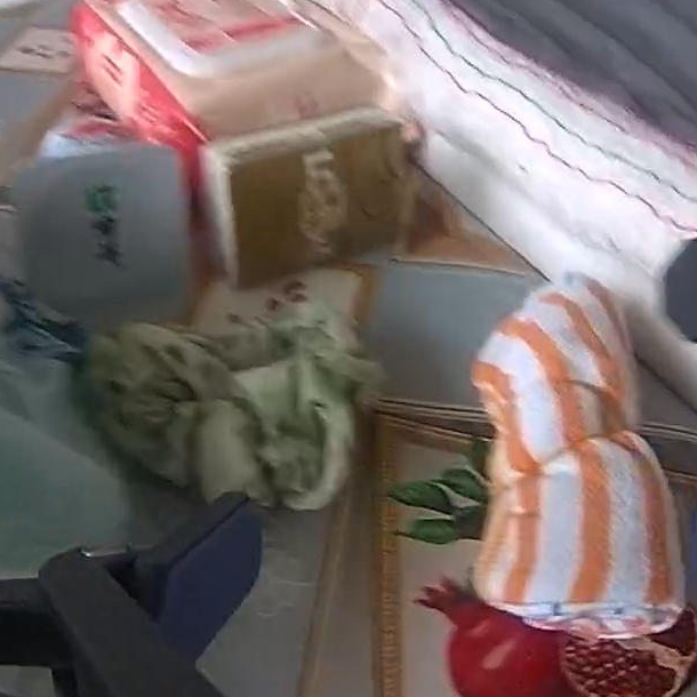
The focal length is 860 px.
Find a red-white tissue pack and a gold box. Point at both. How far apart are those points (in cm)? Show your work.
Red-white tissue pack: at (219, 55), depth ≈ 35.7 cm
Gold box: at (317, 203), depth ≈ 31.3 cm
Gap in the image plane ≈ 9.1 cm
Depth gap = 35.7 - 31.3 = 4.4 cm
Distance = √(gap in the image plane² + depth gap²) = √(9.1² + 4.4²) = 10.1 cm
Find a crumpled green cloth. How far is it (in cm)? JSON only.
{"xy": [231, 409], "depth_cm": 22.7}
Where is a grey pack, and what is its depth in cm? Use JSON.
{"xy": [105, 238], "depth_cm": 27.7}
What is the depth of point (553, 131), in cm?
32.5
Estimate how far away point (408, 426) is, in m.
0.27
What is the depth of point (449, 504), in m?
0.24
